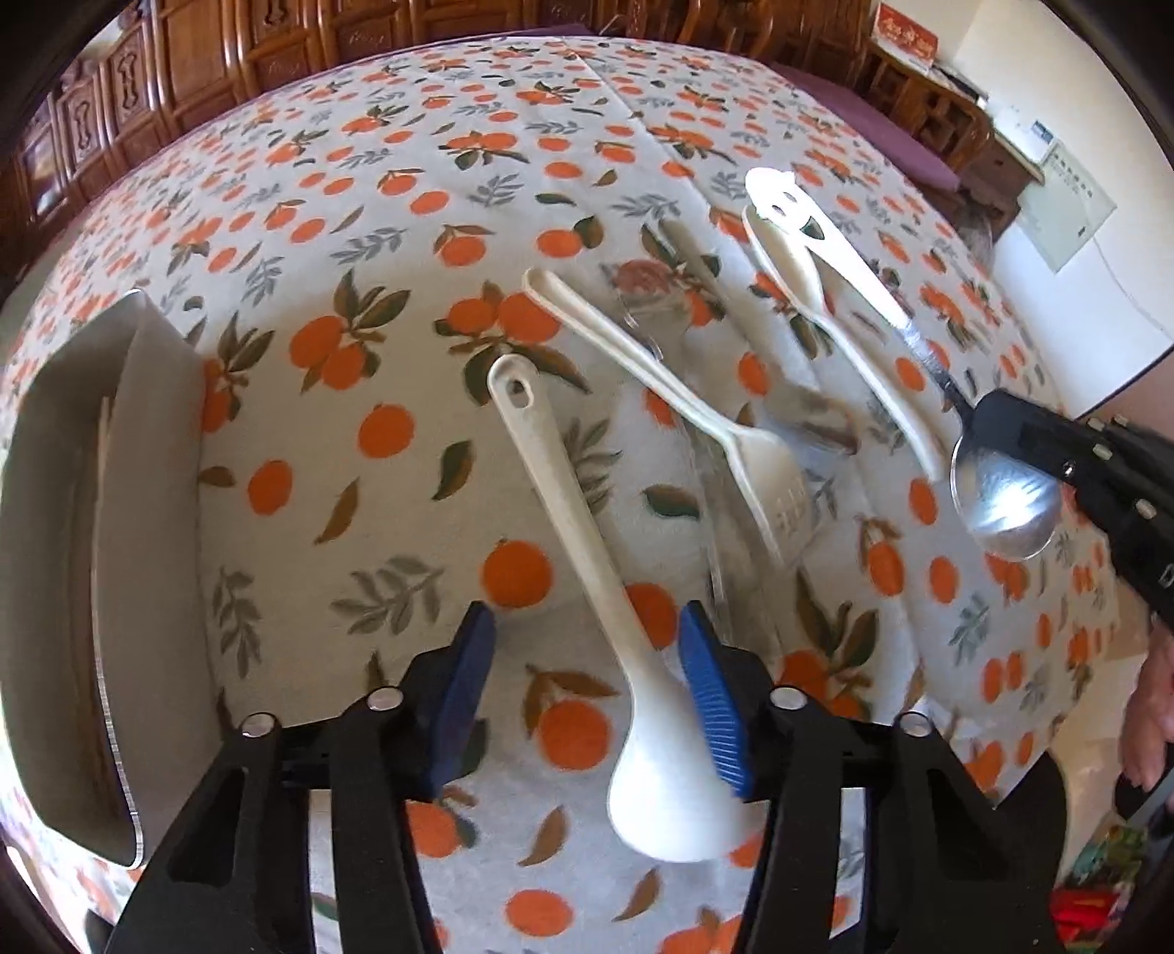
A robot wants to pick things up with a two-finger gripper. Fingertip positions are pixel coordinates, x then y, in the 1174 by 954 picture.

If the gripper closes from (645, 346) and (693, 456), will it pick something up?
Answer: No

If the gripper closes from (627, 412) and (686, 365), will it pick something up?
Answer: Yes

